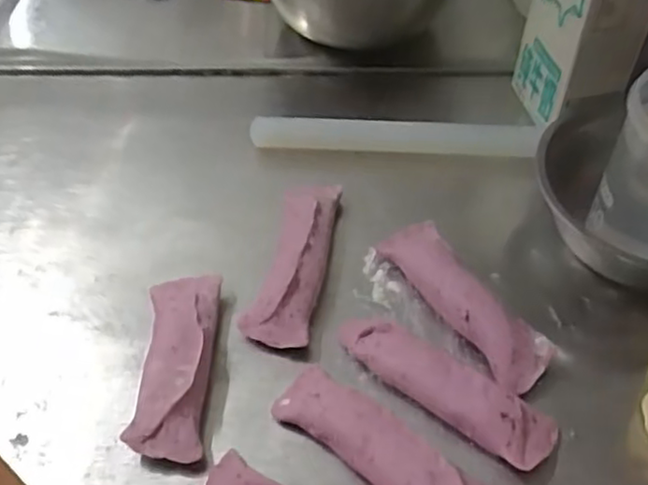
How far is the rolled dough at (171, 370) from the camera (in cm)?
46.1
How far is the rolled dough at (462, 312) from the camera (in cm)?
49.0
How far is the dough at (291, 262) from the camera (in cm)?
51.2
